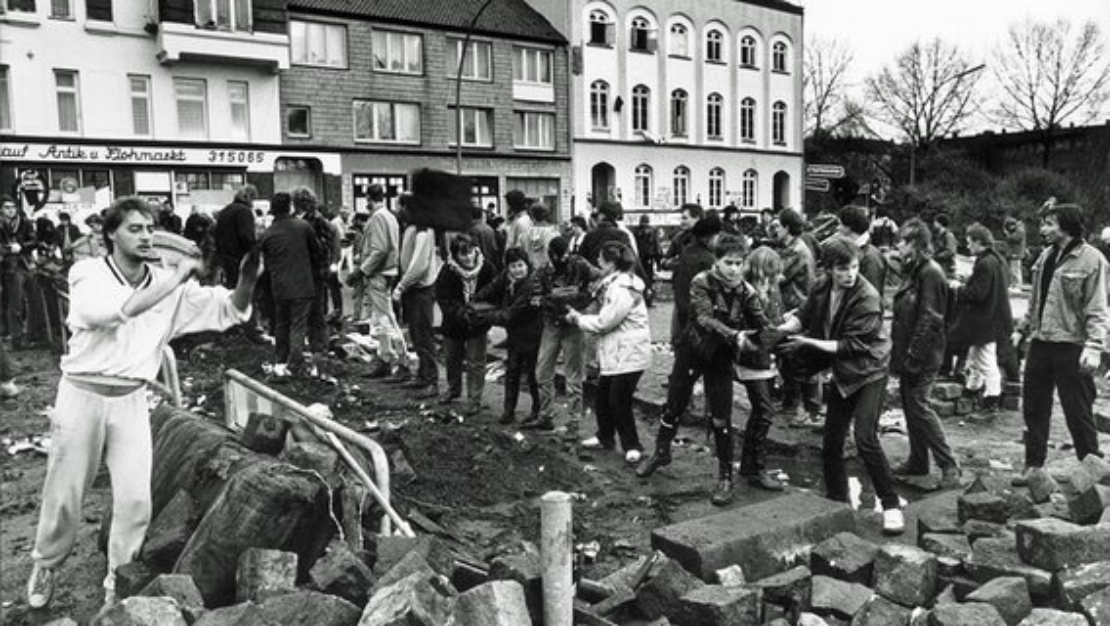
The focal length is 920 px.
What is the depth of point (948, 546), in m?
5.260
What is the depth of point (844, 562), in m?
5.000
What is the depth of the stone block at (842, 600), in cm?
468.4
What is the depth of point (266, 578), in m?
4.082
